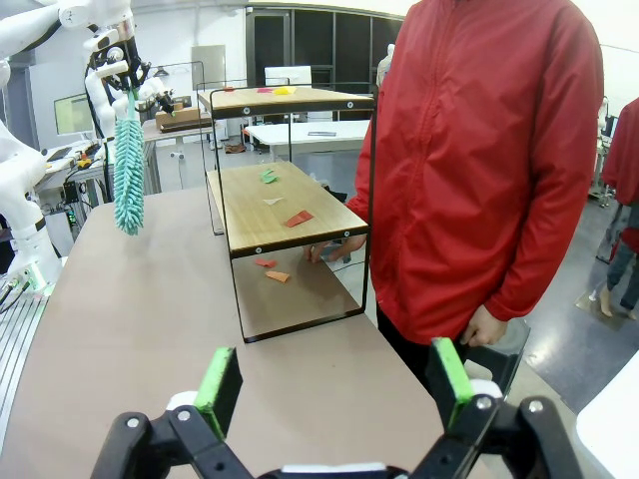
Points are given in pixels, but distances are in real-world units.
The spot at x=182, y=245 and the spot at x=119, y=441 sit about 783 millimeters from each other.
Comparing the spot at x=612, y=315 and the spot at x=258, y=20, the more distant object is the spot at x=258, y=20.
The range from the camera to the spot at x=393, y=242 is 614 millimeters.
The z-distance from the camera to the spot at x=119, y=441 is 79 millimeters.
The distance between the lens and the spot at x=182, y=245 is 812 millimeters.
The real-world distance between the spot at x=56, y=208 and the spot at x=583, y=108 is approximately 2974 millimeters.
